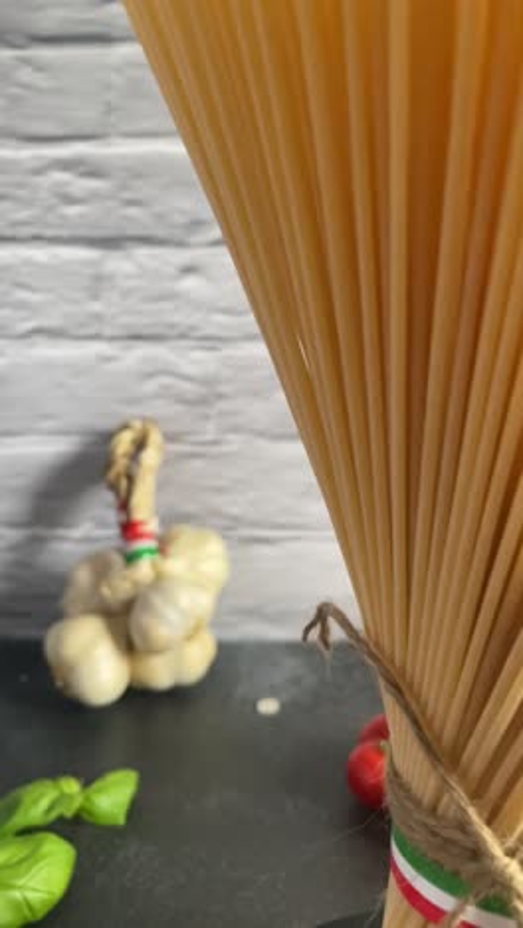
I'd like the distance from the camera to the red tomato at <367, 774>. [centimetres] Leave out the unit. 86.8
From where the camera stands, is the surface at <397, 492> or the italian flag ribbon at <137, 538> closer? surface at <397, 492>
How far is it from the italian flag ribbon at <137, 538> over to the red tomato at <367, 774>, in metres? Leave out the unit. 0.162
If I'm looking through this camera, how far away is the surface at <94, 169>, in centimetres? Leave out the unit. 89.6
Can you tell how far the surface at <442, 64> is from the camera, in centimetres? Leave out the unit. 55.5
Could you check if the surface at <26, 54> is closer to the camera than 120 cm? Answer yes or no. Yes
